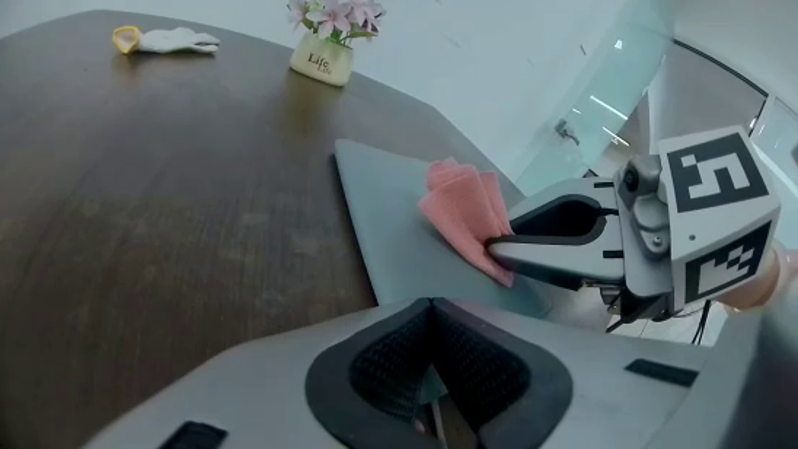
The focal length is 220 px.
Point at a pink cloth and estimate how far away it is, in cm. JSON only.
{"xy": [465, 207], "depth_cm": 16.9}
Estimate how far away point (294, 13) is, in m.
0.285
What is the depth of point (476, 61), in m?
0.769
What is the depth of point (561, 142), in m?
1.141
